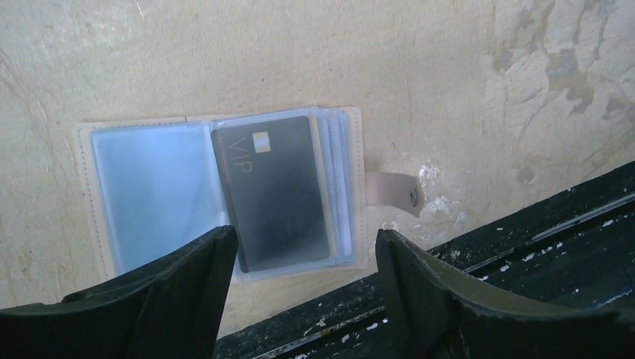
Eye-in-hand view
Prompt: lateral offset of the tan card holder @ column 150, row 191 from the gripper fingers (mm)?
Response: Left: 90 mm

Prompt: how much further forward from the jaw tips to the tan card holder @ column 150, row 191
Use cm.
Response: Approx. 3.7 cm

